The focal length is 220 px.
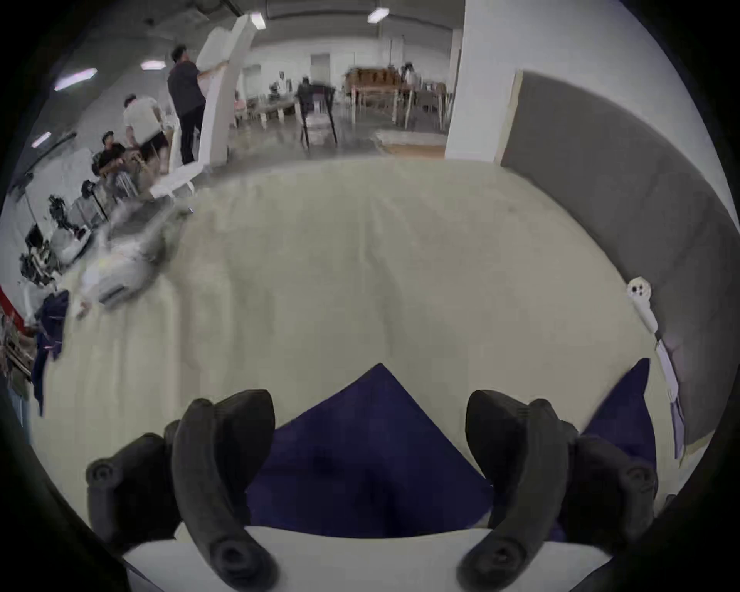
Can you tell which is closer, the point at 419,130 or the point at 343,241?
the point at 343,241

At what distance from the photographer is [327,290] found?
22.1cm

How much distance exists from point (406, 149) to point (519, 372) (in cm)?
236.6

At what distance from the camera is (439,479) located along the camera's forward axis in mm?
118

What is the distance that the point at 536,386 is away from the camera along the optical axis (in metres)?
0.157

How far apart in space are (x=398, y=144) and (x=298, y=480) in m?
2.650

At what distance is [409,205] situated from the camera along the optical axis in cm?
32.3

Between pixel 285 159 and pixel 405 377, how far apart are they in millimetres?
2392

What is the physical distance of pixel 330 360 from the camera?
0.177 metres

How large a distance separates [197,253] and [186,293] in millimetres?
82

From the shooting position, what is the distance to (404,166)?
435 mm

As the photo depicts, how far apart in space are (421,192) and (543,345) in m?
0.309

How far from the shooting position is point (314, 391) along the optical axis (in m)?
0.160

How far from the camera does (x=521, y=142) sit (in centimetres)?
46.3

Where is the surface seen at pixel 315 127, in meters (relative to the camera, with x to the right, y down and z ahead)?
(-0.612, -1.879, 1.907)

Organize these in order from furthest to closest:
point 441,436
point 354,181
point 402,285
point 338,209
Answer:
point 354,181 → point 338,209 → point 402,285 → point 441,436

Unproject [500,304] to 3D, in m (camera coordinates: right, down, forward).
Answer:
(0.142, 0.008, 0.212)

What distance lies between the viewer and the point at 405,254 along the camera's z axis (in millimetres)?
254

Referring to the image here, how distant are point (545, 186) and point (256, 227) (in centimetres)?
73.5

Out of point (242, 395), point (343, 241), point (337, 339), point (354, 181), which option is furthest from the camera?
point (354, 181)

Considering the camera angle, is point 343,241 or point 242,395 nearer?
point 242,395

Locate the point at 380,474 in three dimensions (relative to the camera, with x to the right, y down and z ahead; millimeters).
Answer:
(7, 127, 123)
